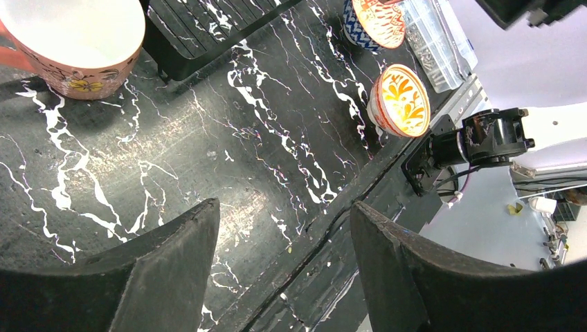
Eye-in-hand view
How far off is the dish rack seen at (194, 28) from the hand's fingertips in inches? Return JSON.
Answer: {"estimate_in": 11.5}
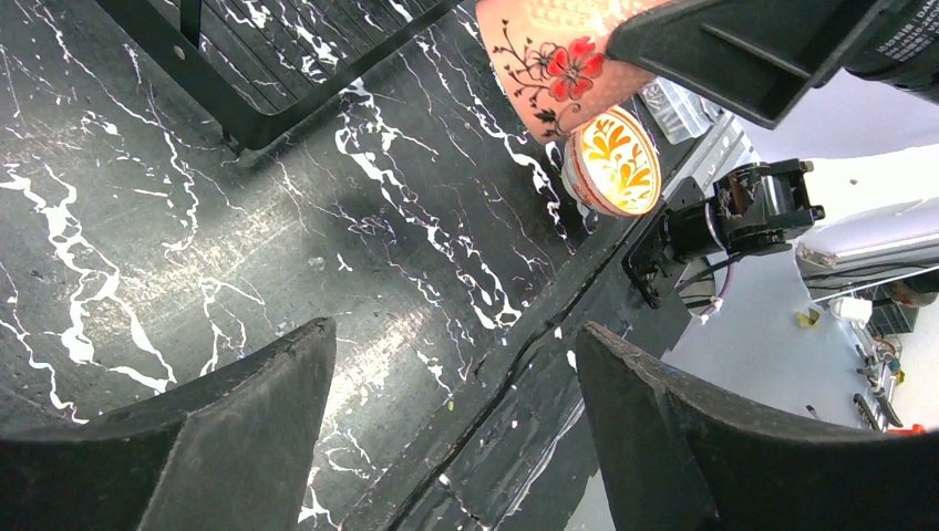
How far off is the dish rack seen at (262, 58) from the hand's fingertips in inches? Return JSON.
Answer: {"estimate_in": 11.9}
